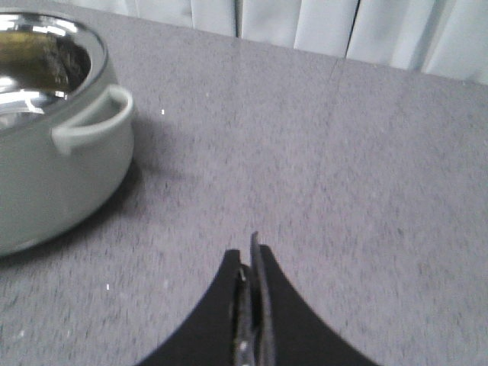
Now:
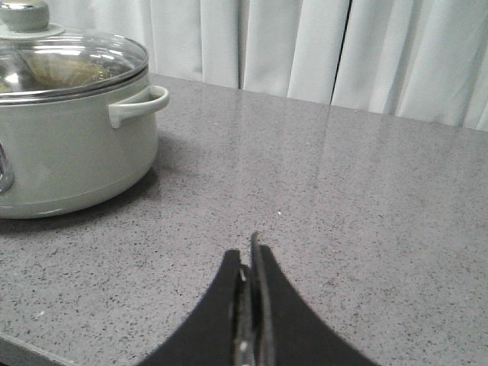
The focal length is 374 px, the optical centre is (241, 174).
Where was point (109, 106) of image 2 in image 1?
[53, 133]
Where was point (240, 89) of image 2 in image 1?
[238, 38]
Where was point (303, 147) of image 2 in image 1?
[311, 127]
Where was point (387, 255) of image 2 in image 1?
[406, 294]
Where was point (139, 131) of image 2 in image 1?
[102, 147]
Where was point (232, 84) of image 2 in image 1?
[228, 30]
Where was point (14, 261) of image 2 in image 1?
out of view
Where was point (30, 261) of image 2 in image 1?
out of view
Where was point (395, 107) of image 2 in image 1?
[422, 60]
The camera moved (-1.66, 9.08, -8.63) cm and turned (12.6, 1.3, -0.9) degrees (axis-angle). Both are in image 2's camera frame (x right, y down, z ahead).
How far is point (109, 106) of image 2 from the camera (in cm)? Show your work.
Match in image 1: (53, 133)
Lens distortion: small
With the camera's turn undone = (53, 133) rotated by (-12.6, -1.3, 0.9) degrees = (42, 213)
Parallax in y = 213 - 106 = 107 px
Pixels from centre = 213 - 174 = 39 px
Depth = (focal length * move down - pixels from centre * move ahead) / parallax = (374 * 9.08 - 39 * (-8.63)) / 107 = (3395.92 - (-336.57)) / 107 = 3732.49 / 107 = 34.9 cm
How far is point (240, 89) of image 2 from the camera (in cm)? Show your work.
Match in image 1: (238, 38)
Lens distortion: small
With the camera's turn undone = (238, 38) rotated by (-12.6, -1.3, 0.9) degrees = (231, 125)
Parallax in y = 125 - 89 = 36 px
Pixels from centre = 125 - 174 = -49 px
Depth = (focal length * move down - pixels from centre * move ahead) / parallax = (374 * 9.08 - (-49) * (-8.63)) / 36 = (3395.92 - 422.87) / 36 = 2973.05 / 36 = 82.6 cm
